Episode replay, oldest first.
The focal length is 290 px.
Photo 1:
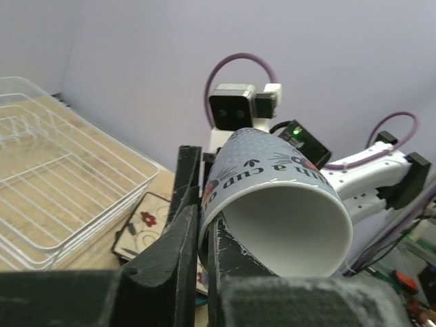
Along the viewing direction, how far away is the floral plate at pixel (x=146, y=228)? Looks like 23.0 inches.
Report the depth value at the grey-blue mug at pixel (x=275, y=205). Approximately 6.4 inches.
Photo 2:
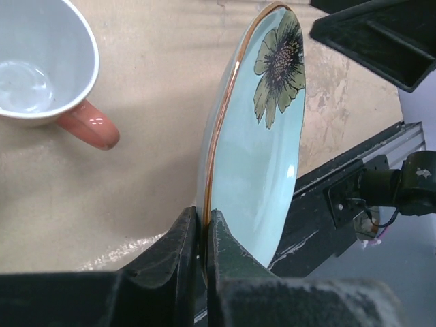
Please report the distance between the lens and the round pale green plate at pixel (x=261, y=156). Looks like 8.5 inches.
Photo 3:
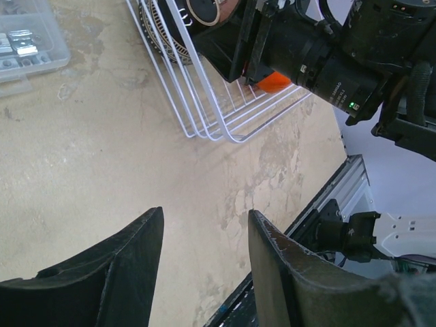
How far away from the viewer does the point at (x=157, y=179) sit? I'd estimate 15.9 inches.
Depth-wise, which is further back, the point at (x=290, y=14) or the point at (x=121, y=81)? The point at (x=121, y=81) lies farther out.
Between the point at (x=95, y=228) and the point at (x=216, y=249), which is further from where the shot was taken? The point at (x=216, y=249) lies farther out.
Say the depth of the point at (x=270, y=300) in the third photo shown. Approximately 3.3 inches.
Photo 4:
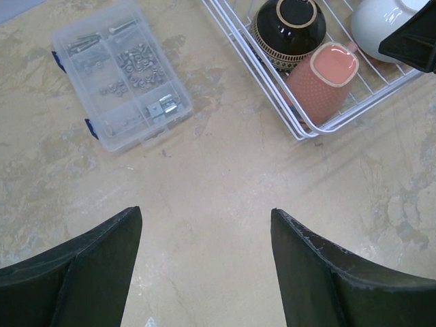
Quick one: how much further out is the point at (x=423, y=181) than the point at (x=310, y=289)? That's about 13.5 inches.
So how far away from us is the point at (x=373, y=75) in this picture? It's roughly 18.0 inches from the lens.
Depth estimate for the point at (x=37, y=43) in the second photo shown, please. Looks like 8.3 inches.
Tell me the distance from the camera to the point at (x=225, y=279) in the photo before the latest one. I'd estimate 18.5 inches.
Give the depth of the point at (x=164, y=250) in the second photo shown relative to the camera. It's 3.5 inches away.
